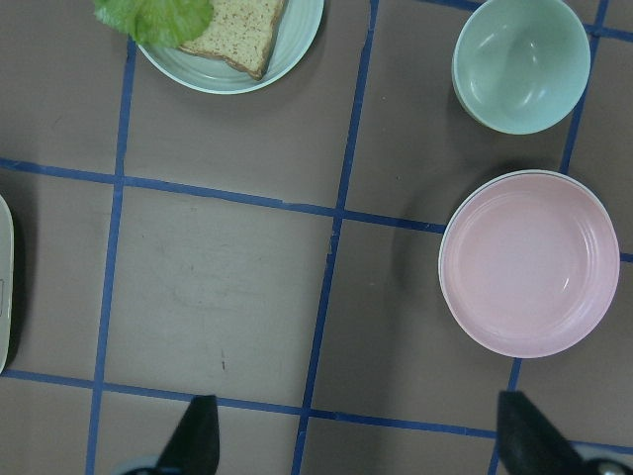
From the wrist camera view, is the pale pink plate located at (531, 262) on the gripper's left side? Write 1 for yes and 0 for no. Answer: 0
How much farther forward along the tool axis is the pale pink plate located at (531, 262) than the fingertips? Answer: 369 millimetres
